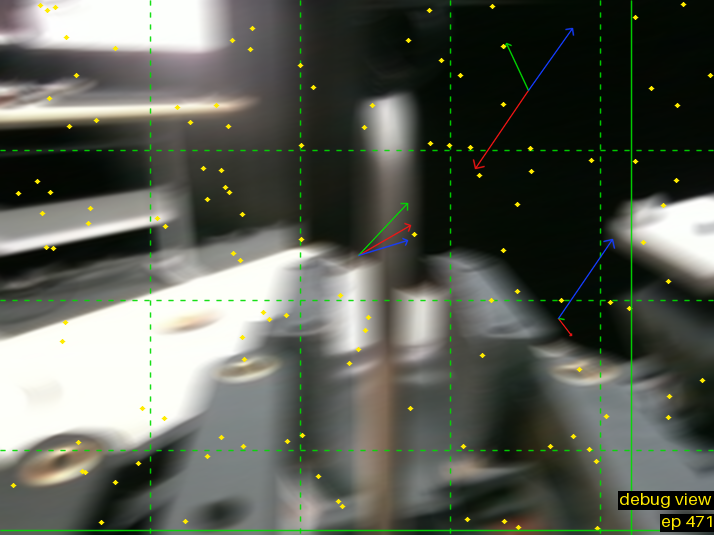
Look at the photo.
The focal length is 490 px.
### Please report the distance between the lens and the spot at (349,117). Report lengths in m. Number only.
1.49

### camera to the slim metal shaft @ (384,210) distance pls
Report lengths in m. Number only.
0.07

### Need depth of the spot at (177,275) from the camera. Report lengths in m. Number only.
1.98

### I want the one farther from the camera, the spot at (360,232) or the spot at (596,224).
spot at (360,232)

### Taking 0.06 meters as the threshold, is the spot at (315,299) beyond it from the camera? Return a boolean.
True

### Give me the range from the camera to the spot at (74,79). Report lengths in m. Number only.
1.74

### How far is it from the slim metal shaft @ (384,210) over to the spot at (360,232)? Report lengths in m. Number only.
1.58

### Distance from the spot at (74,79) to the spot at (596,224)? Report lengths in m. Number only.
1.80

